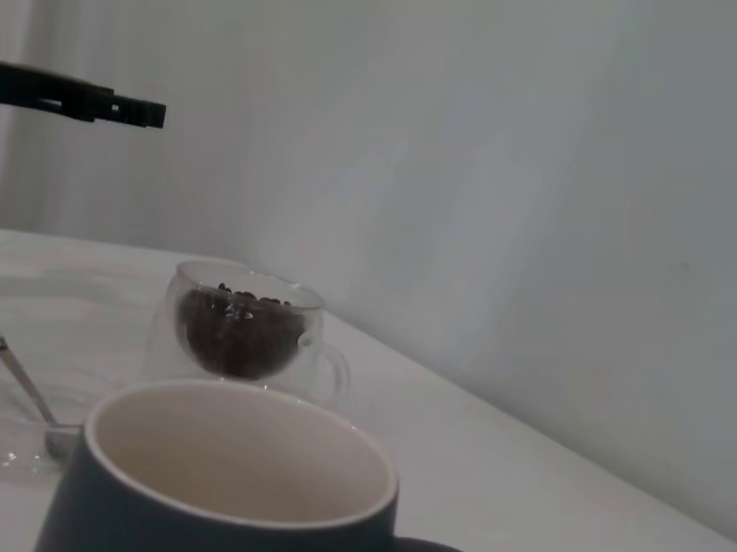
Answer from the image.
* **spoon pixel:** [57, 442]
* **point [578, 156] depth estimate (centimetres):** 53.1
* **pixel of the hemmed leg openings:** No hemmed leg openings in this image.
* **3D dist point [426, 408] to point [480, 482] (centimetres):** 10.6
